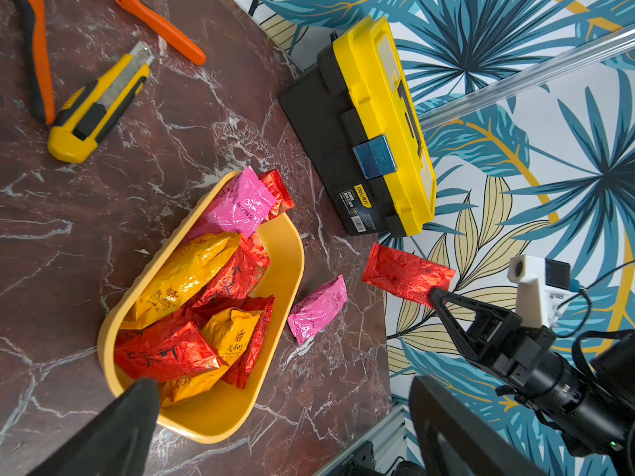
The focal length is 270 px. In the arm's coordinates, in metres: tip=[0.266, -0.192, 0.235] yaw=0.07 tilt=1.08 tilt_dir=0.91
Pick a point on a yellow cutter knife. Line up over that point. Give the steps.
Yellow cutter knife: at (89, 114)
Spot straight below the gripper: (112, 350)
Error right in the picture ≈ -0.029 m
Error up in the picture ≈ 0.185 m
Picture right, in the arm's axes = (cos(yaw), sin(yaw)) = (cos(0.07), sin(0.07)) = (0.998, 0.070)
Picture up, in the arm's axes = (-sin(yaw), cos(yaw)) = (-0.070, 0.998)
Move = error right × picture right + error up × picture up = -0.029 × (0.998, 0.070) + 0.185 × (-0.070, 0.998) = (-0.042, 0.183) m
Goal = tip + move = (0.266, -0.192) + (-0.042, 0.183) = (0.224, -0.009) m
Distance to move = √((-0.042)² + 0.183²) = 0.188 m
Already lined up (within 0.02 m)? 0.188 ≥ 0.02, so no
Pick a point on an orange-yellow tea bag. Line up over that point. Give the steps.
Orange-yellow tea bag: at (198, 258)
Spot straight below the gripper: (112, 350)
Error right in the picture ≈ 0.050 m
Error up in the picture ≈ 0.066 m
Picture right, in the arm's axes = (cos(yaw), sin(yaw)) = (cos(0.07), sin(0.07)) = (0.998, 0.070)
Picture up, in the arm's axes = (-sin(yaw), cos(yaw)) = (-0.070, 0.998)
Move = error right × picture right + error up × picture up = 0.050 × (0.998, 0.070) + 0.066 × (-0.070, 0.998) = (0.045, 0.069) m
Goal = tip + move = (0.266, -0.192) + (0.045, 0.069) = (0.311, -0.123) m
Distance to move = √(0.045² + 0.069²) = 0.082 m
Already lined up (within 0.02 m)? 0.082 ≥ 0.02, so no
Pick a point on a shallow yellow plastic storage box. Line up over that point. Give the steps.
Shallow yellow plastic storage box: at (208, 417)
Spot straight below the gripper: (112, 350)
Error right in the picture ≈ 0.101 m
Error up in the picture ≈ -0.069 m
Picture right, in the arm's axes = (cos(yaw), sin(yaw)) = (cos(0.07), sin(0.07)) = (0.998, 0.070)
Picture up, in the arm's axes = (-sin(yaw), cos(yaw)) = (-0.070, 0.998)
Move = error right × picture right + error up × picture up = 0.101 × (0.998, 0.070) + (-0.069) × (-0.070, 0.998) = (0.106, -0.062) m
Goal = tip + move = (0.266, -0.192) + (0.106, -0.062) = (0.372, -0.254) m
Distance to move = √(0.106² + (-0.062)²) = 0.123 m
Already lined up (within 0.02 m)? 0.123 ≥ 0.02, so no
